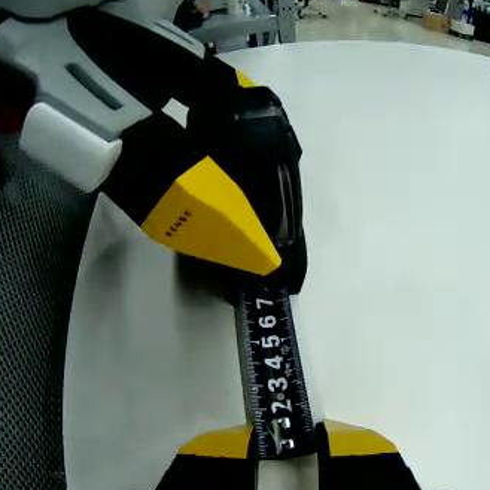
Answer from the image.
how wide is the black numbered blade, more than 5.7 centimeters? no
Depth of the black numbered blade from the viewer (cm)? No need to be exact. Leave out the unit. 12
